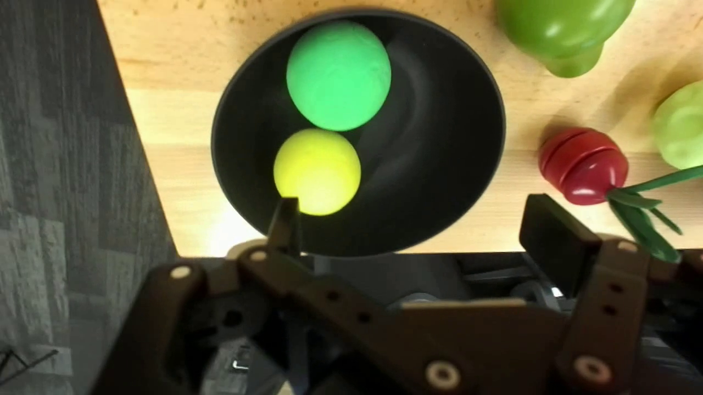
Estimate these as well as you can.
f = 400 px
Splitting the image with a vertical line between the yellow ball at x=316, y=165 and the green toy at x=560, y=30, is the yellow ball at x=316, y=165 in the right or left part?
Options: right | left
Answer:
left
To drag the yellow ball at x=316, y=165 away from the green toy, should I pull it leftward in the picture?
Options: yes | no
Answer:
yes
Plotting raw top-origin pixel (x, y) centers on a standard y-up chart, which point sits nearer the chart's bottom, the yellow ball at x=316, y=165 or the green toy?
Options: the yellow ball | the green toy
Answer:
the green toy
